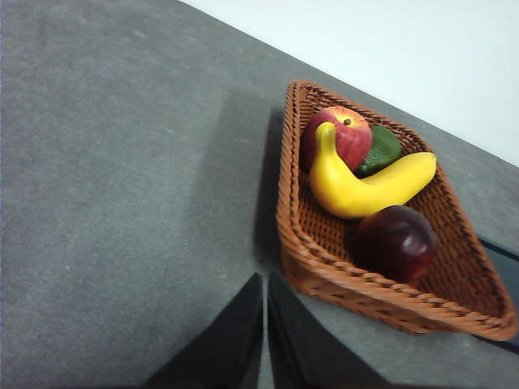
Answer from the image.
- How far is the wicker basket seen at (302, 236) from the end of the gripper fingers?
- Around 4.3 inches.
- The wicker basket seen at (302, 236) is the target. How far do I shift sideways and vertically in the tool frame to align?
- 0.9 inches right, 1.3 inches down.
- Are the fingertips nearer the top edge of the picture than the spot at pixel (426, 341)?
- Yes.
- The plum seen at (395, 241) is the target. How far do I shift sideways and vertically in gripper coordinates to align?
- 3.9 inches right, 2.4 inches down.
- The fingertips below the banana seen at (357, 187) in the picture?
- Yes.
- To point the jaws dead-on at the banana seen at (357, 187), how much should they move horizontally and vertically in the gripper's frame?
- 3.1 inches right, 1.4 inches down.
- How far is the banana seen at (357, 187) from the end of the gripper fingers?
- Around 8.6 inches.
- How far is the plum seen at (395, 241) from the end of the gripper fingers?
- Around 7.4 inches.
